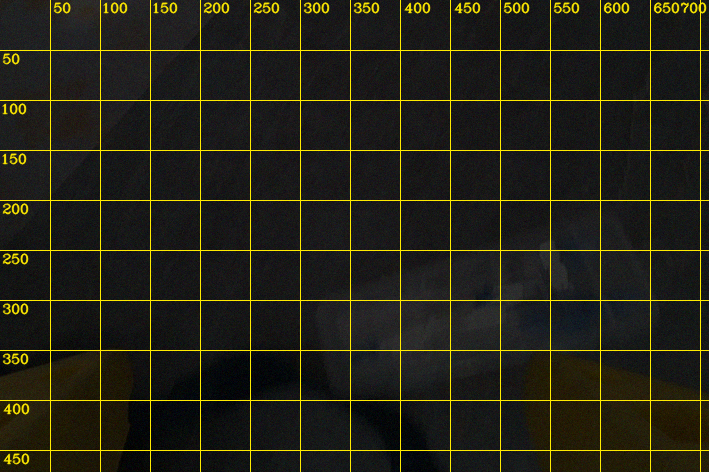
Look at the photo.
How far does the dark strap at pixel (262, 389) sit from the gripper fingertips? ~5.7 inches
